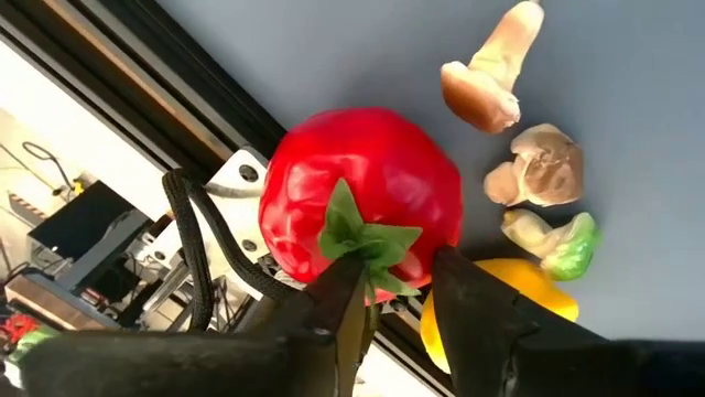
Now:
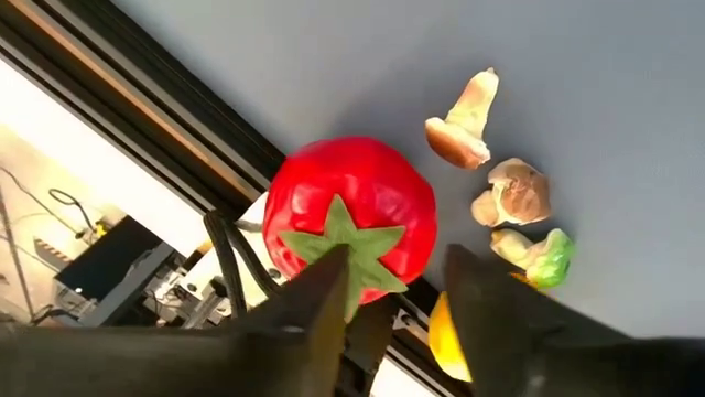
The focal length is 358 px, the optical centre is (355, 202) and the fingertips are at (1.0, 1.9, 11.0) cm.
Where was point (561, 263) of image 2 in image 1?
[585, 253]
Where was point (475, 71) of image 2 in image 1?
[512, 2]
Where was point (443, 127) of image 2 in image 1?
[465, 74]
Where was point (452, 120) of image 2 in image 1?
[477, 66]
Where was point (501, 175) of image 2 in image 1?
[530, 144]
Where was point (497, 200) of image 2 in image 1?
[520, 174]
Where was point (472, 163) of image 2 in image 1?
[497, 125]
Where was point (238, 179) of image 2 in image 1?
[209, 135]
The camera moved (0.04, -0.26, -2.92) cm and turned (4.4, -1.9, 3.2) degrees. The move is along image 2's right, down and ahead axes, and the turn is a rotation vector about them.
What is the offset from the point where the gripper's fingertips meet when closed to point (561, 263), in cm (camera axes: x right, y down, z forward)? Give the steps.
Match in image 1: (585, 253)
Lens distortion: small
With the camera's turn undone = (585, 253) rotated by (-4.4, 1.9, -3.2) degrees = (609, 269)
Shift in x = 609 - 561 = 48 px
Pixels from centre = 609 - 355 = 254 px
Depth = (focal length * move right - pixels from centre * move ahead) / shift = (358 * 0.04 - 254 * (-2.92)) / 48 = (14.32 - (-741.68)) / 48 = 756 / 48 = 15.8 cm
Right of the camera = (x - centre x) * depth / focal length = (561 - 355) * 15.8 / 358 = 9.1 cm
Down from the camera = (y - centre y) * depth / focal length = (263 - 202) * 15.8 / 358 = 2.7 cm
Offset = (right, down, depth) - fingertips = (9.1, 2.7, 15.8) - (1.0, 1.9, 11.0) = (8.1, 0.8, 4.8) cm
Would the fingertips close on that exact spot? no
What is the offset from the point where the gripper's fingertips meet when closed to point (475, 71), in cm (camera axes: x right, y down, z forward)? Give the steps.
Match in image 1: (512, 2)
Lens distortion: small
With the camera's turn undone = (512, 2) rotated by (-4.4, 1.9, -3.2) degrees = (509, 26)
Shift in y = 26 - 71 = -45 px
Pixels from centre = 26 - 202 = -176 px
Depth = (focal length * move down - pixels from centre * move ahead) / shift = (358 * (-0.26) - (-176) * (-2.92)) / (-45) = (-93.08 - 513.92) / (-45) = -607 / (-45) = 13.5 cm
Right of the camera = (x - centre x) * depth / focal length = (475 - 355) * 13.5 / 358 = 4.5 cm
Down from the camera = (y - centre y) * depth / focal length = (71 - 202) * 13.5 / 358 = -4.9 cm
Offset = (right, down, depth) - fingertips = (4.5, -4.9, 13.5) - (1.0, 1.9, 11.0) = (3.5, -6.8, 2.5) cm
Would the fingertips close on that exact spot? no
